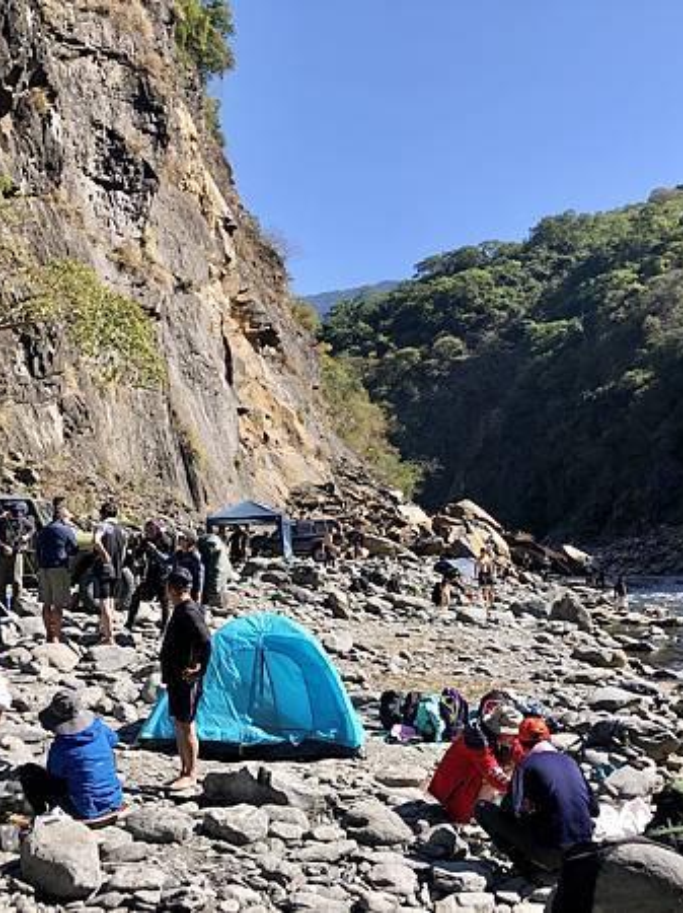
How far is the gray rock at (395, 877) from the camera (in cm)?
569.5
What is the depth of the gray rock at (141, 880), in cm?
530.9
